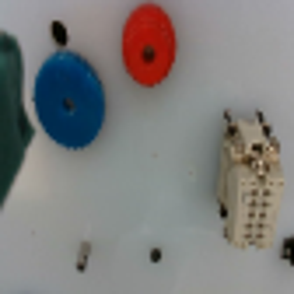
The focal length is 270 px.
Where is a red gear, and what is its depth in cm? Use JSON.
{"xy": [148, 40], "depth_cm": 26.5}
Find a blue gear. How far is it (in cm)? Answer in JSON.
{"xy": [71, 99], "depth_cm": 31.9}
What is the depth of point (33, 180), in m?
0.37
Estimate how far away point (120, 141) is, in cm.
34.2
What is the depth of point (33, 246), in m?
0.42
